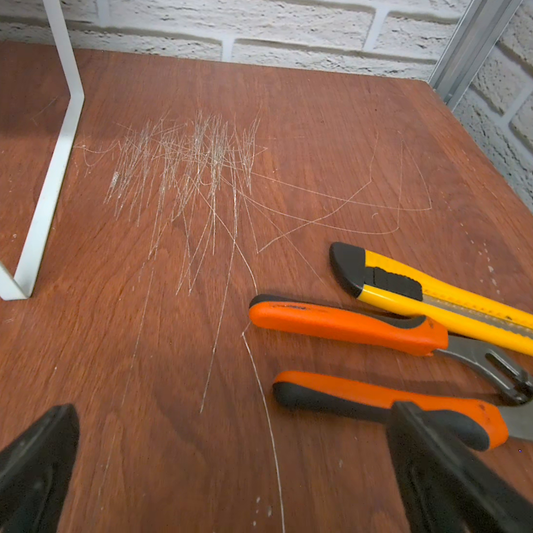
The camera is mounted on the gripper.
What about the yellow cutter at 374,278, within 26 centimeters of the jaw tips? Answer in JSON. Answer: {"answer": true}
